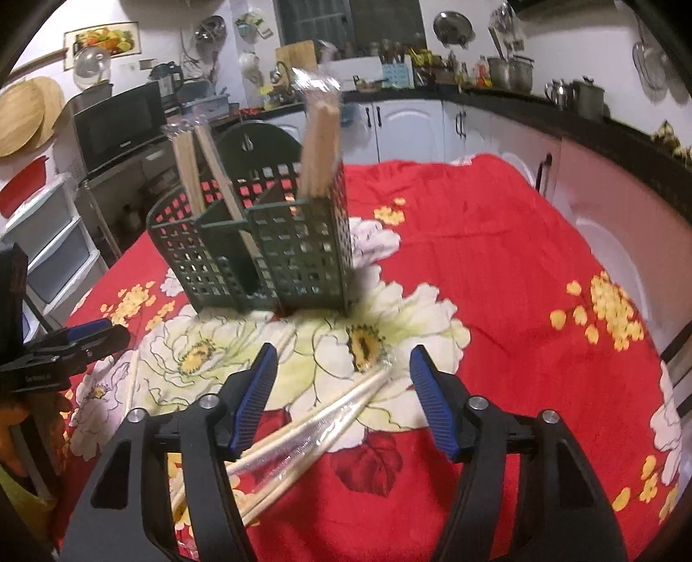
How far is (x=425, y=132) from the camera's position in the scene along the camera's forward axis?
134.0 centimetres

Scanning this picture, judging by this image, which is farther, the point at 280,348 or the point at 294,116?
the point at 294,116

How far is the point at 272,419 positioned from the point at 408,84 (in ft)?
7.001

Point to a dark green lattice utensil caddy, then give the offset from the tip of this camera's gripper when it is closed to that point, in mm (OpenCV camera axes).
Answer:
(267, 254), offset (-61, -59, 73)

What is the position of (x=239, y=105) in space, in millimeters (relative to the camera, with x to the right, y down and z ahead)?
(-794, -1358, 1573)

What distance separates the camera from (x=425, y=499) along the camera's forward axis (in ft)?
0.353

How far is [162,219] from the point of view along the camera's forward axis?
0.208 metres

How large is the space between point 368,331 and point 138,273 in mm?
392

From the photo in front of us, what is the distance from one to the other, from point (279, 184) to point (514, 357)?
24.4 centimetres

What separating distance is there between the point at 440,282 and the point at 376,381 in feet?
0.367

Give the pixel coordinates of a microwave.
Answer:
(121, 125)

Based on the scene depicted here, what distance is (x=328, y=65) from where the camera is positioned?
156.0 cm

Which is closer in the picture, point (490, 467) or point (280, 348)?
point (490, 467)

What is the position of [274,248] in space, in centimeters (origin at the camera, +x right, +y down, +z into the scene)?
(-5.3, -2.7, 19.8)

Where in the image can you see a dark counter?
(562,116)

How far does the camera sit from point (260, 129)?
0.200 m

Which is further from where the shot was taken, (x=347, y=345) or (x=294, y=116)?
(x=294, y=116)

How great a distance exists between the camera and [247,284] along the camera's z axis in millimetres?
238

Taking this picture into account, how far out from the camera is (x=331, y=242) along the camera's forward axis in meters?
0.189

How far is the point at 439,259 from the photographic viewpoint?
0.255m
